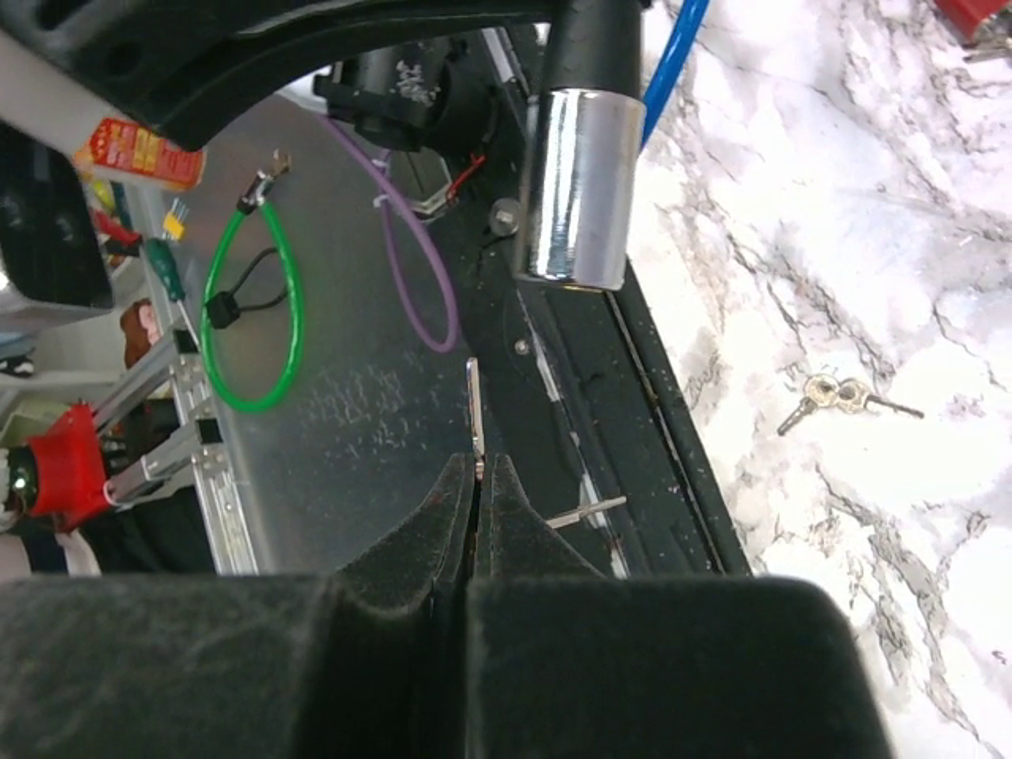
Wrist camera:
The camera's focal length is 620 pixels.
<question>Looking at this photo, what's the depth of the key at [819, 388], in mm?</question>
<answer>That's 363 mm.</answer>
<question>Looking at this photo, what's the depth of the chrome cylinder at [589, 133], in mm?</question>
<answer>That's 124 mm.</answer>
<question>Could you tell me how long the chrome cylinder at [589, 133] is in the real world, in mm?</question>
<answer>I'd put the chrome cylinder at [589, 133] at 39 mm.</answer>
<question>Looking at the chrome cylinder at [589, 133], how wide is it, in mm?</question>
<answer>23 mm or so.</answer>
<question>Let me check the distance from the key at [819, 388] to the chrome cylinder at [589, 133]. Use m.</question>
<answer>approx 0.296 m</answer>
